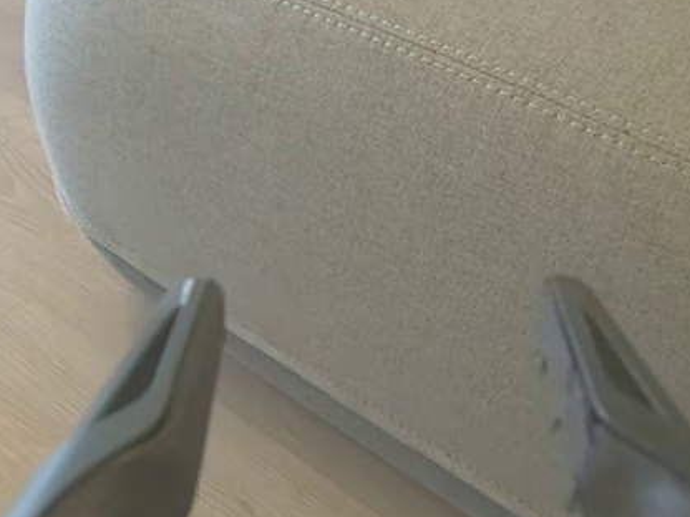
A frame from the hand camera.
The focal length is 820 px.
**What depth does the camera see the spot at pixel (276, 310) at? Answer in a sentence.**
The spot at pixel (276, 310) sits about 48.6 centimetres away.

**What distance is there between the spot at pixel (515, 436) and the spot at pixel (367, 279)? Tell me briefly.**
About 10.7 centimetres, straight-line.

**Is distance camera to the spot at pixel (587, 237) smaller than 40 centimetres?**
yes

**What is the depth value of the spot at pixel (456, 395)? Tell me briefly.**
Somewhere near 41.6 centimetres.

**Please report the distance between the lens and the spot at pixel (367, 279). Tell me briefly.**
Estimated at 41.4 centimetres.

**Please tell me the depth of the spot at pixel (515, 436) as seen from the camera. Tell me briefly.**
Somewhere near 40.4 centimetres.

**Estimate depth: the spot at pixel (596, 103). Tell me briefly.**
About 32.0 centimetres.

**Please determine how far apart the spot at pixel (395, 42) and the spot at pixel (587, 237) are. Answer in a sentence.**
My estimate is 12.2 centimetres.

